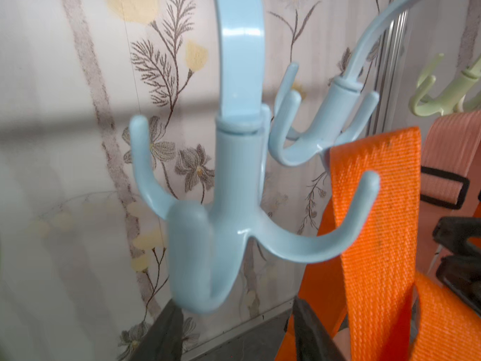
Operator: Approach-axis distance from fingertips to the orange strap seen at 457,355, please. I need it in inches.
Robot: ~0.3 inches
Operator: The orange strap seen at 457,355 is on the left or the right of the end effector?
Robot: right
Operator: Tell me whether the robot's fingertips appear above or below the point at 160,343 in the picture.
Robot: above
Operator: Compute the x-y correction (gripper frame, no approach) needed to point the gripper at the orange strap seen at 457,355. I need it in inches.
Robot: right 4.6 inches; down 1.9 inches
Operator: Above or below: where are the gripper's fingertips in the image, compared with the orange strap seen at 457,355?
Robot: above
